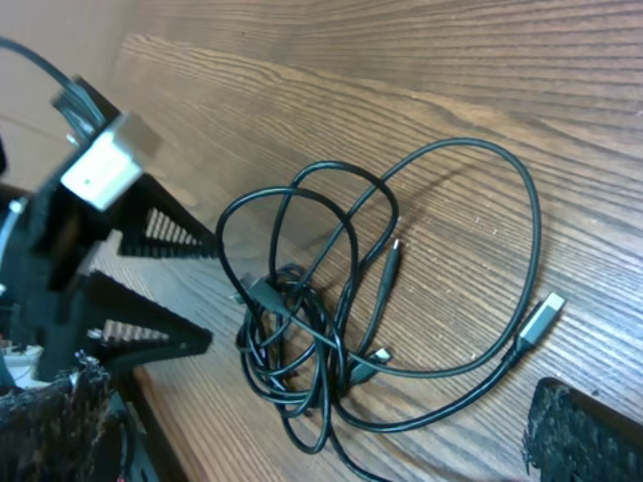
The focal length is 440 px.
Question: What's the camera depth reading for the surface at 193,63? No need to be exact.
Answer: Approx. 55 cm.

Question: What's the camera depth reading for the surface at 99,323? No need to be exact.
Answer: Approx. 21 cm.

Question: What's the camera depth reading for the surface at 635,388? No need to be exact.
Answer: Approx. 19 cm.

